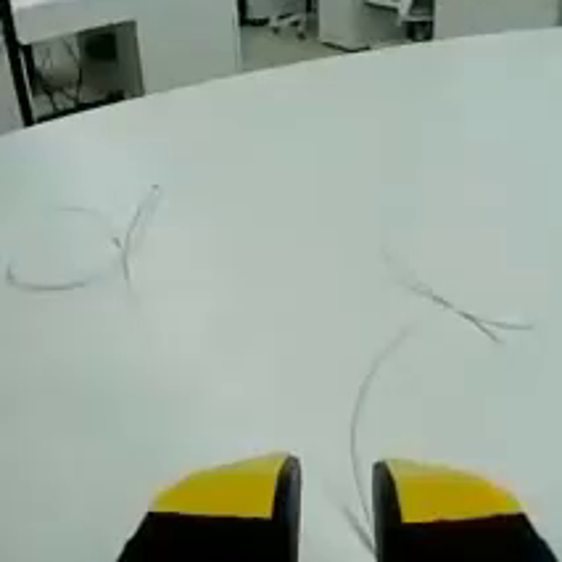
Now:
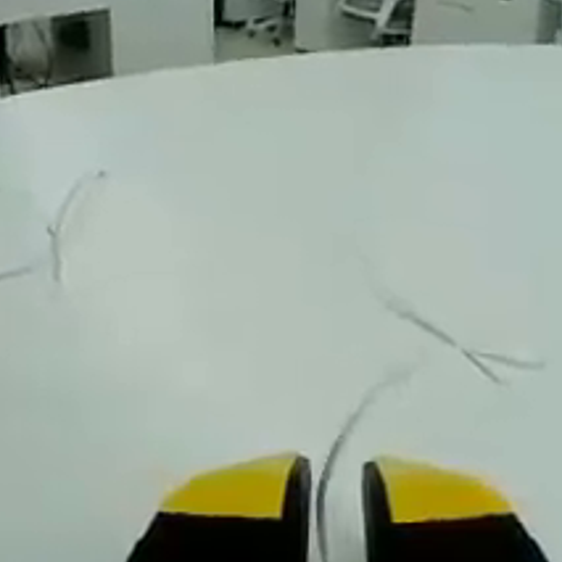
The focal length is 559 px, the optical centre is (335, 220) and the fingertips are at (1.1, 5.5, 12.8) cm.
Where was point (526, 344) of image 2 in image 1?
[522, 309]
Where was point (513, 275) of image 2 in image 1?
[515, 255]
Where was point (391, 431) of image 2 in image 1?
[399, 401]
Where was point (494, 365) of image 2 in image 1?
[494, 332]
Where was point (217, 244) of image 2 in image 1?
[259, 245]
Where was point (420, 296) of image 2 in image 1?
[431, 278]
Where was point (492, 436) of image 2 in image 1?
[488, 391]
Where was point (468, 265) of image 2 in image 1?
[475, 248]
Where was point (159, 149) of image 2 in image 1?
[201, 163]
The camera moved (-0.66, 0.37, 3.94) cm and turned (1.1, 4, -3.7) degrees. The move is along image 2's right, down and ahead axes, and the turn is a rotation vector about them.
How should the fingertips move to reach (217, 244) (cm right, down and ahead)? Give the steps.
Same point in image 1: (259, 245)
Lens distortion: small
Corrected for the turn = (259, 245) rotated by (-1.1, -4, 3.7) degrees = (217, 250)
Disparity in y = 250 − 244 = 6 px, too small to triangulate
Estimated depth ≈ 24.0 cm
Right of the camera = (x − centre x) × depth / focal length = (217 − 335) × 24.0 / 559 = -5.1 cm
Down from the camera = (y − centre y) × depth / focal length = (244 − 220) × 24.0 / 559 = 1.0 cm
Offset = (right, down, depth) − fingertips = (-5.1, 1.0, 24.0) − (1.1, 5.5, 12.8) = (-6.2, -4.5, 11.2) cm
Is that point where the fingertips would close? no
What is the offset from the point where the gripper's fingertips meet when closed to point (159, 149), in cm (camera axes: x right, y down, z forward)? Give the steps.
Same point in image 1: (201, 163)
Lens distortion: too large to triangulate
Estimated depth ≈ 33.3 cm
Right of the camera ≈ -10.9 cm
Down from the camera ≈ -4.4 cm
Offset = (right, down, depth) − fingertips = (-10.9, -4.4, 33.3) − (1.1, 5.5, 12.8) = (-12.0, -9.9, 20.5) cm
Is that point where the fingertips would close? no
